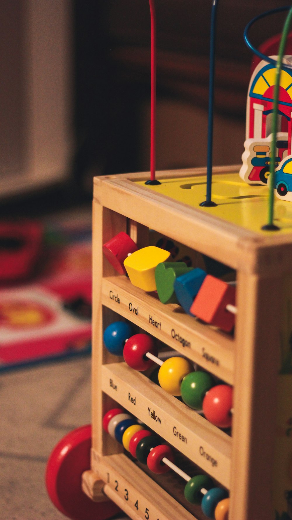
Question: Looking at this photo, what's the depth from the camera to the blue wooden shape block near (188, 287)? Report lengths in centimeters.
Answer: Roughly 63.2 centimeters from the viewpoint.

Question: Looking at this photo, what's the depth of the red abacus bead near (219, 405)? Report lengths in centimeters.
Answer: Roughly 62.4 centimeters from the viewpoint.

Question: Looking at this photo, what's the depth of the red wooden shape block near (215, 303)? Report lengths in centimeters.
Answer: Roughly 60.7 centimeters from the viewpoint.

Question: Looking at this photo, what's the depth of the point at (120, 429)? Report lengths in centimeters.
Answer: Roughly 73.5 centimeters from the viewpoint.

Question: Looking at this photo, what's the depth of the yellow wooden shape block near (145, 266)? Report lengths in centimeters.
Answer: Roughly 67.7 centimeters from the viewpoint.

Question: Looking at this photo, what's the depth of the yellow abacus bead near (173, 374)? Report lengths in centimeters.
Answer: Roughly 67.7 centimeters from the viewpoint.

